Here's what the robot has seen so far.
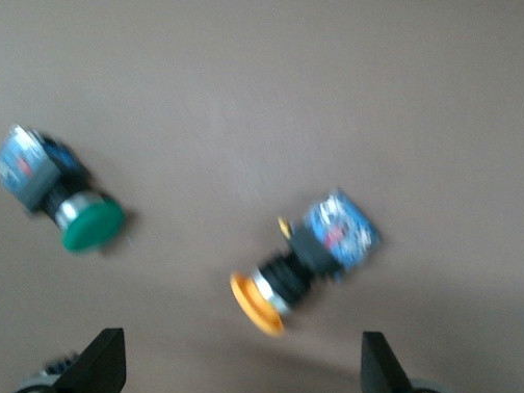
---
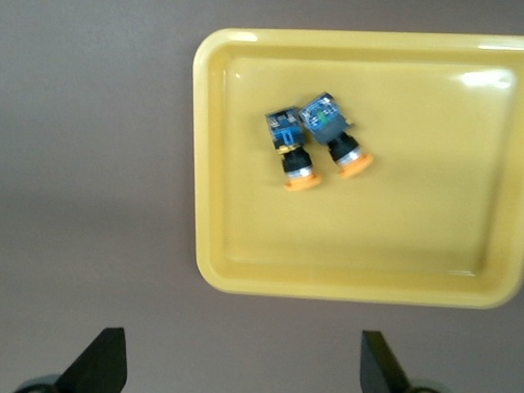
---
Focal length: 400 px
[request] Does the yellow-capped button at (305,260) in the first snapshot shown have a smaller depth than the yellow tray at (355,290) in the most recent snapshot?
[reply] Yes
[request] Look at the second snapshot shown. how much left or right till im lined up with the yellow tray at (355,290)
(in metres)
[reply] 0.099 metres to the right
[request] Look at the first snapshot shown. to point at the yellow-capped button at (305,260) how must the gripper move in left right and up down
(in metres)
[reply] 0.027 metres to the right, 0.021 metres up
